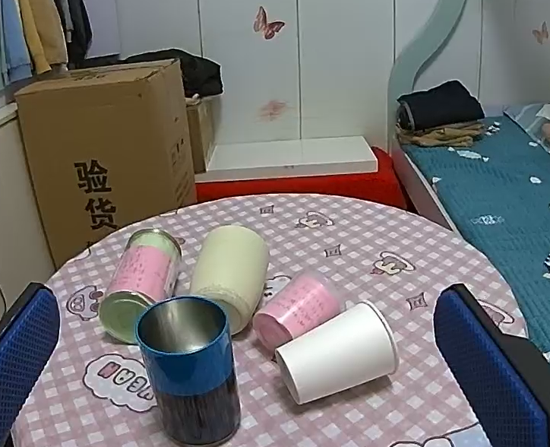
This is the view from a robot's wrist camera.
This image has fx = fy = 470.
- Could you figure out which of the spot at x=447, y=166 and the spot at x=119, y=424 is farther away? Answer in a sentence.
- Between the spot at x=447, y=166 and the spot at x=119, y=424, the one lying at greater depth is the spot at x=447, y=166.
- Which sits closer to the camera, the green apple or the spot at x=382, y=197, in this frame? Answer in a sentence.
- This photo doesn't show any green apple.
- Find the pink cup and give the pixel.
- x=298, y=308
- Camera-wise, the spot at x=359, y=71 or the spot at x=268, y=212, which is closer? Answer in a sentence.
- Of the two, the spot at x=359, y=71 and the spot at x=268, y=212, the one nearest the camera is the spot at x=268, y=212.
- Is a pink-and-green can in the frame?
- yes
- Give the pixel coordinates of the white paper cup.
- x=336, y=362
